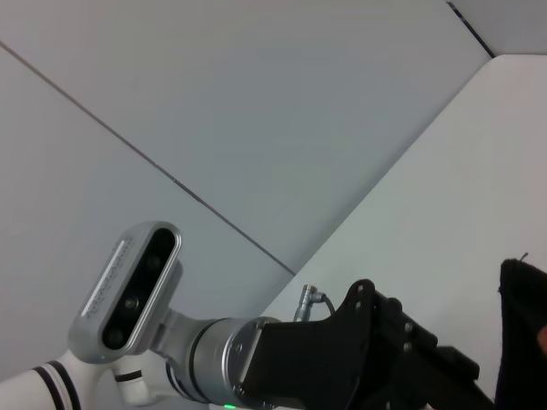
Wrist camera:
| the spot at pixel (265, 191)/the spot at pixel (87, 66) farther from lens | the spot at pixel (265, 191) |
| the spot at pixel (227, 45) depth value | 26.6 in |
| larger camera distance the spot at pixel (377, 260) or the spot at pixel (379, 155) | the spot at pixel (379, 155) |
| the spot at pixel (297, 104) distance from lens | 28.3 in |
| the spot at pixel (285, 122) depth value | 28.4 in |
